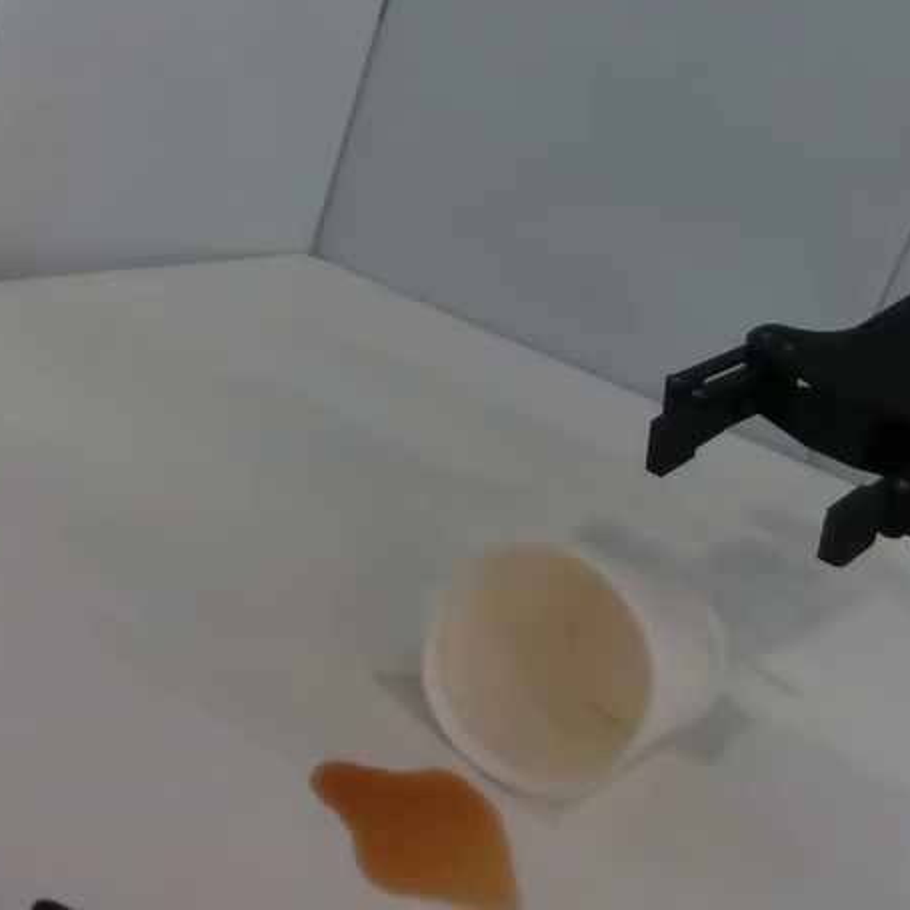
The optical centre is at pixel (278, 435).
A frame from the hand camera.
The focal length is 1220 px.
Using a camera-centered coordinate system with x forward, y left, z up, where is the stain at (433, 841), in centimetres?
32.5, -4.1, -10.8
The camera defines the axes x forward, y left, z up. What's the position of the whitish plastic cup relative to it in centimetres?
39.0, -9.1, -7.1
